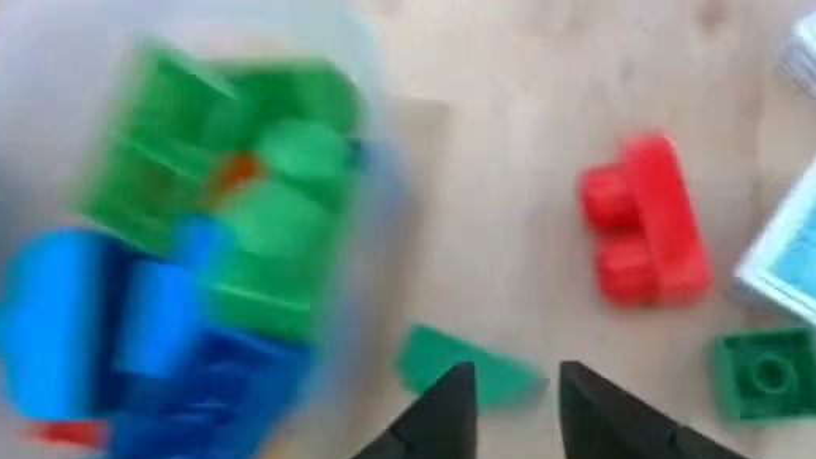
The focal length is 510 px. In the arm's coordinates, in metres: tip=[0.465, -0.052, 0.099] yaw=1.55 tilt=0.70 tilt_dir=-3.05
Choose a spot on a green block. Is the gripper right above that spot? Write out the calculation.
Green block: pixel (498, 379)
Spot straight below the gripper: (516, 421)
Offset right in the picture ≈ -0.006 m
Offset up in the picture ≈ 0.017 m
Picture right, in the arm's axes = (cos(yaw), sin(yaw)) = (cos(1.55), sin(1.55)) = (0.021, 1.000)
Picture up, in the arm's axes = (-sin(yaw), cos(yaw)) = (-1.000, 0.021)
Move = offset right · picture right + offset up · picture up = -0.006 · (0.021, 1.000) + 0.017 · (-1.000, 0.021) = (-0.017, -0.006) m
Goal = tip + move = (0.465, -0.052) + (-0.017, -0.006) = (0.448, -0.058) m
Length of the move = √((-0.017)² + (-0.006)²) = 0.018 m
Lined up (within 0.02 m)? 0.018 < 0.02, so yes
